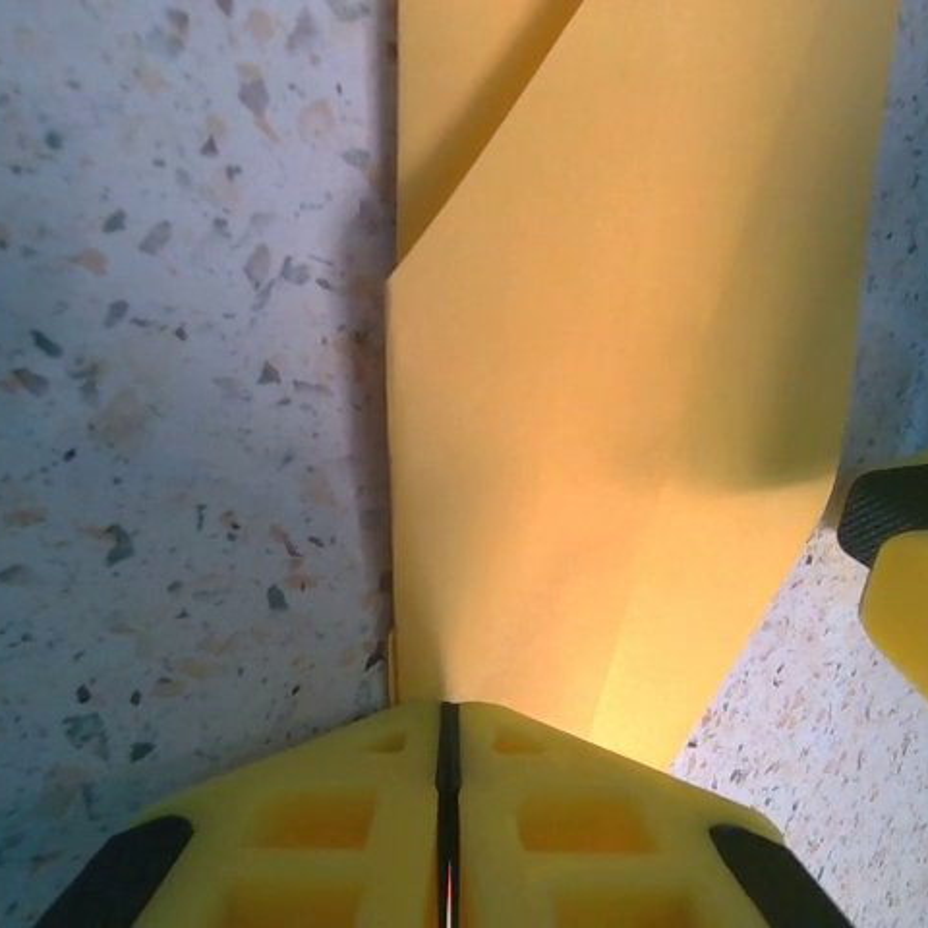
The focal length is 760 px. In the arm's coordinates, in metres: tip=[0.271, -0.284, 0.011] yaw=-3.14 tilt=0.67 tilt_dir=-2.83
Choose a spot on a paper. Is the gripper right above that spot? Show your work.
Paper: pixel (625, 285)
Spot straight below the gripper: (438, 730)
Gap right in the image ~ 0.027 m
Gap up in the image ~ 0.054 m
Image right, in the arm's axes = (cos(yaw), sin(yaw)) = (cos(-3.14), sin(-3.14)) = (-1.000, -0.002)
Image up, in the arm's axes = (-sin(yaw), cos(yaw)) = (0.002, -1.000)
Move = gap right * image right + gap up * image up = 0.027 * (-1.000, -0.002) + 0.054 * (0.002, -1.000) = (-0.027, -0.054) m
New position = tip + move = (0.271, -0.284) + (-0.027, -0.054) = (0.244, -0.338) m
Length of the move = sqrt((-0.027)**2 + (-0.054)**2) = 0.060 m
Lined up (within 0.02 m)? 0.060 >= 0.02, so no
